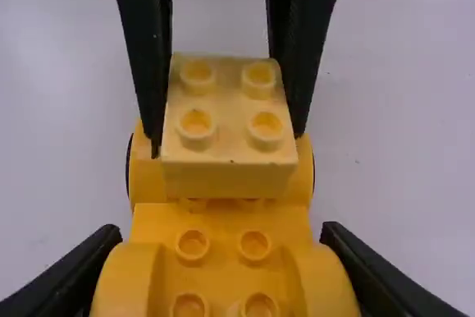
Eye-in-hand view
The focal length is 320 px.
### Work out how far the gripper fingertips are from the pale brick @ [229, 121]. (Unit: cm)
About 3.7 cm.

